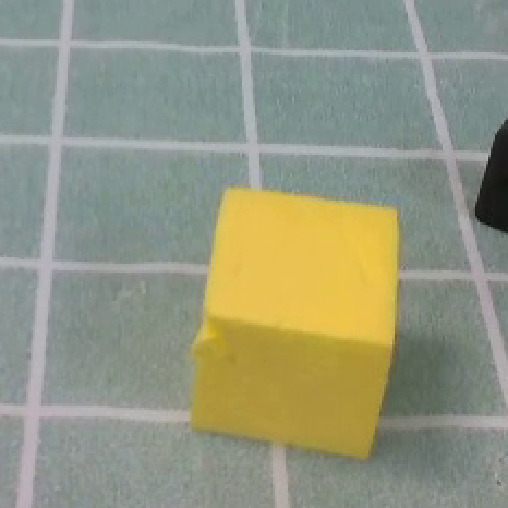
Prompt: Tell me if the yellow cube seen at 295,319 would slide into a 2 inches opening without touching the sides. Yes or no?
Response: yes

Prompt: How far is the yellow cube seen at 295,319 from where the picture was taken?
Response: 238 millimetres

